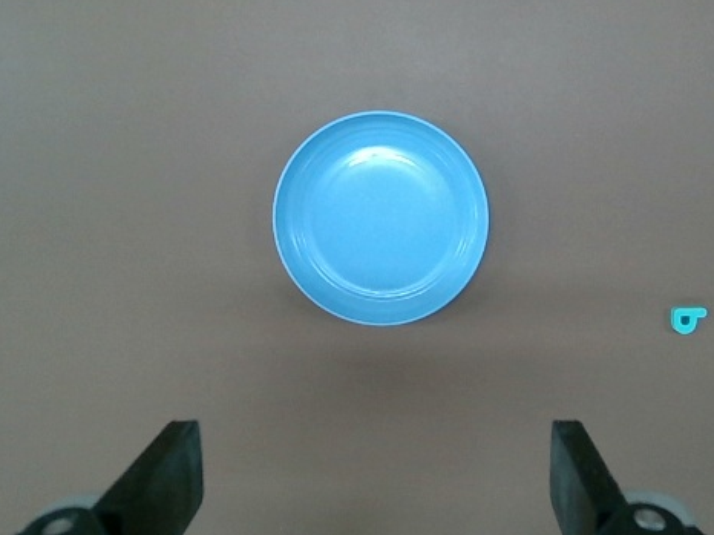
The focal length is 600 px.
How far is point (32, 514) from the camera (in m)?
0.606
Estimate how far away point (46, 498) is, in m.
0.604
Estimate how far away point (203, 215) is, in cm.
57.0
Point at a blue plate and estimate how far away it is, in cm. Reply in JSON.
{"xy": [380, 218], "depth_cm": 56.1}
